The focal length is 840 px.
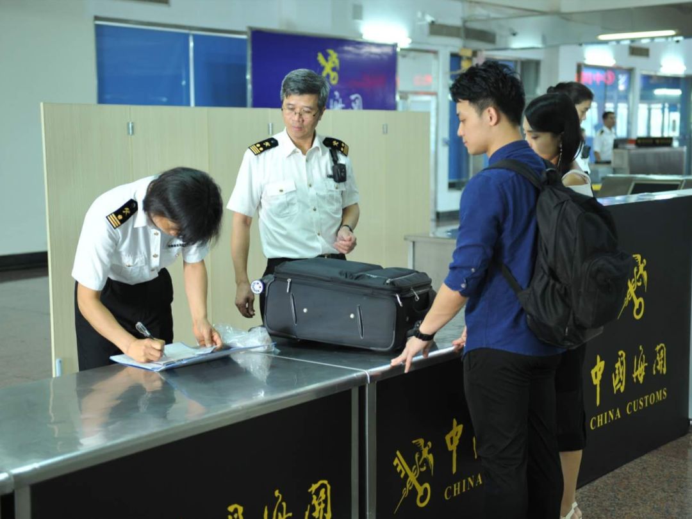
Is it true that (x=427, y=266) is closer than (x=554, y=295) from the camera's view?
No

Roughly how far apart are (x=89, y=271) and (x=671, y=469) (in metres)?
2.22

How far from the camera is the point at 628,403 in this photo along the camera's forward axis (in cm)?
311

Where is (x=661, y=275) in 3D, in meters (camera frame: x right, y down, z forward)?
(1.21, 0.06, 3.23)

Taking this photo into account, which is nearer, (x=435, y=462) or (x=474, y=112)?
(x=474, y=112)

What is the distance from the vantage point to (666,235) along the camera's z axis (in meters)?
3.22

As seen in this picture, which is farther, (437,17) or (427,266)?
(437,17)

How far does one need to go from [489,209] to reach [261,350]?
75 cm

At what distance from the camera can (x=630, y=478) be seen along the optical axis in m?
3.00

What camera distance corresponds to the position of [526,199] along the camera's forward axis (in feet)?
6.08

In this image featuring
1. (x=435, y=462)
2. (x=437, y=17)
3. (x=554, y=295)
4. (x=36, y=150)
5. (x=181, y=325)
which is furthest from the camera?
(x=437, y=17)

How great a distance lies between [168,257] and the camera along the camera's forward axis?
7.72 feet

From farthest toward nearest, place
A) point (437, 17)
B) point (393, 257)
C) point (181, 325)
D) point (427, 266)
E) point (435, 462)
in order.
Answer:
point (437, 17) → point (393, 257) → point (181, 325) → point (427, 266) → point (435, 462)

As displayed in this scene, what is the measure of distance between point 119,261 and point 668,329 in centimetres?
218

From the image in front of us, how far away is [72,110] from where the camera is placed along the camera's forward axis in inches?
169

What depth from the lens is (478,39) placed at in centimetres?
1217

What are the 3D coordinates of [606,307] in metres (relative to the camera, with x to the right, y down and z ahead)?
(0.57, 0.11, 1.84)

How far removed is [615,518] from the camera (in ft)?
8.77

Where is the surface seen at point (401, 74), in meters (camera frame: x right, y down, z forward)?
(0.77, -2.59, 11.74)

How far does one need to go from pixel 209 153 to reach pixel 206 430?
3516 mm

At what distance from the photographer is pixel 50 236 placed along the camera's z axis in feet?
13.6

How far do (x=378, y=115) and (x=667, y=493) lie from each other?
378 cm

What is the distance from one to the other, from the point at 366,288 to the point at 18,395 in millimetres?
845
